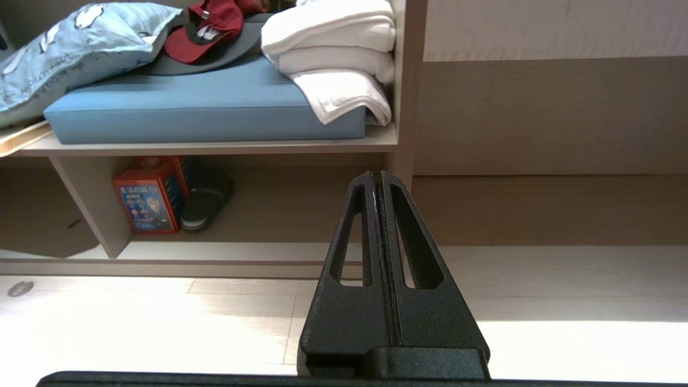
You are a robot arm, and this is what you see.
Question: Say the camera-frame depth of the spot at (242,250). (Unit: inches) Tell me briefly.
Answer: The spot at (242,250) sits 38.8 in from the camera.

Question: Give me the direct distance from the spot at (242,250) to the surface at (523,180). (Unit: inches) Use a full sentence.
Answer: Between the spot at (242,250) and the surface at (523,180), the distance is 40.3 in.

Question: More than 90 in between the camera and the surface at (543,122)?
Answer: no

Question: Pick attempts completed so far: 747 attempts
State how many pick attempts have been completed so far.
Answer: So far, 747 pick attempts have been completed.

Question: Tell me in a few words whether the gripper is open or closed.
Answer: The gripper is closed.

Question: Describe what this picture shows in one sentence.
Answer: A black gripper points toward a wooden shelving unit holding a blue cushion, a patterned pillow, caps and a stack of white cloths, with a red-orange box and a dark item in the compartment below.

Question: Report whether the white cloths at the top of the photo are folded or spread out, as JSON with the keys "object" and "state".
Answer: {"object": "white cloths", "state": "folded"}

